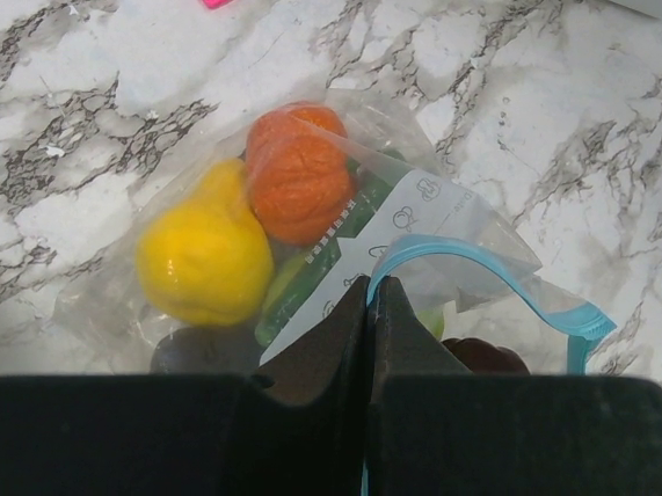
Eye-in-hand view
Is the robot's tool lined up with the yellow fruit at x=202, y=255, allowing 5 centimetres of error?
No

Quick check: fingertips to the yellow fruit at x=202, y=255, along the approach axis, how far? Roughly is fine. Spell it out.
Six centimetres

